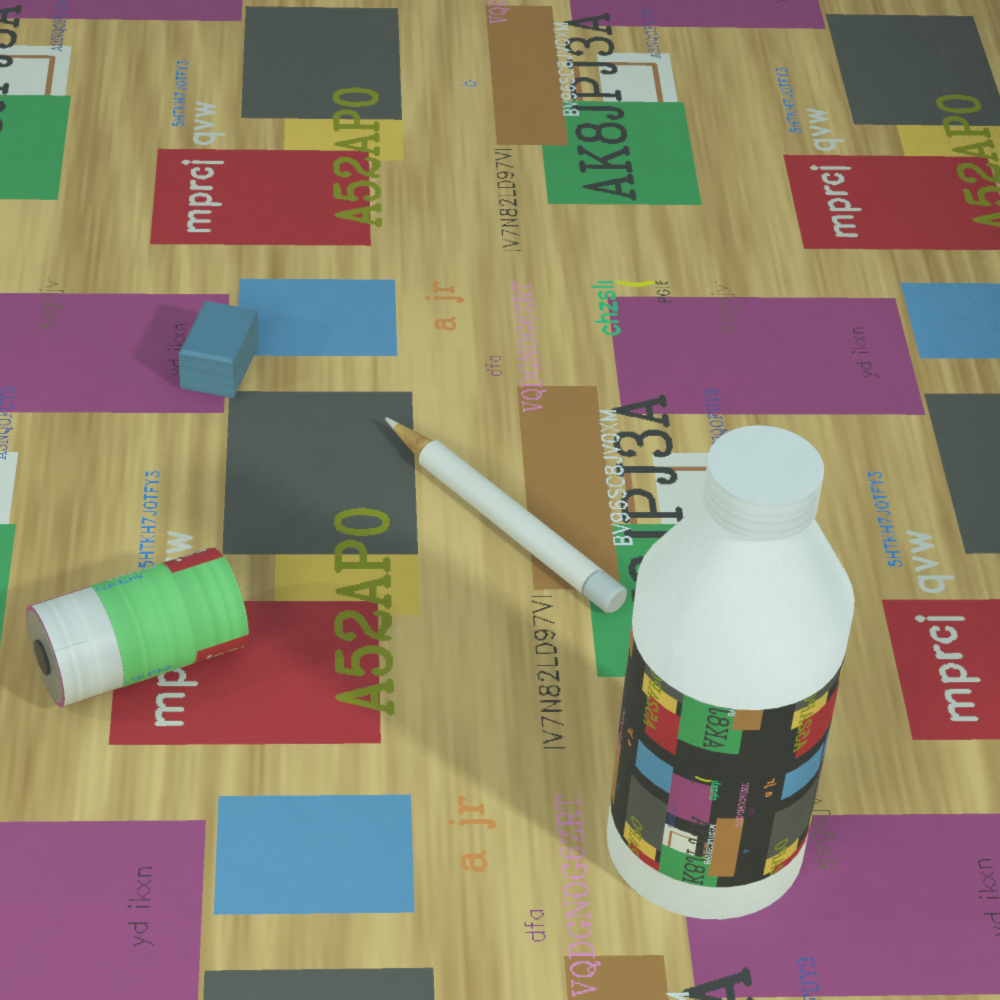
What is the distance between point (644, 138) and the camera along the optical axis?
1016mm

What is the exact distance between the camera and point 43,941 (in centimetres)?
71.8

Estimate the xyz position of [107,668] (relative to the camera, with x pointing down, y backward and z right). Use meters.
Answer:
(0.051, -0.767, -0.119)

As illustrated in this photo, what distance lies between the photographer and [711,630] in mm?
661

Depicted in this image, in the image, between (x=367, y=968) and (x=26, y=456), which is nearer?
(x=367, y=968)

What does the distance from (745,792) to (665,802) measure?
2.4cm

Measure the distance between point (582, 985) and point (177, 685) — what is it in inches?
6.51

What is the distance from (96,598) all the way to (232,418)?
0.425ft

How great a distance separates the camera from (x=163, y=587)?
0.78 m

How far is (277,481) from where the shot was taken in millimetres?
860

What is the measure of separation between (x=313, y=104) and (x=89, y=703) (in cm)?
33.1

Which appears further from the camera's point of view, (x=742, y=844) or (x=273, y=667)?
(x=273, y=667)

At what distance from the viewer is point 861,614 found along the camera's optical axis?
827 millimetres

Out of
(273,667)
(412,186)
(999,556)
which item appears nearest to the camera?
(273,667)

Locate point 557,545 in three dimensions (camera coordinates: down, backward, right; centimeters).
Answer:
(1.5, -82.9, 1.9)

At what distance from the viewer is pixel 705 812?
2.303 feet

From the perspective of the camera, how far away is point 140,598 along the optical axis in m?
0.77
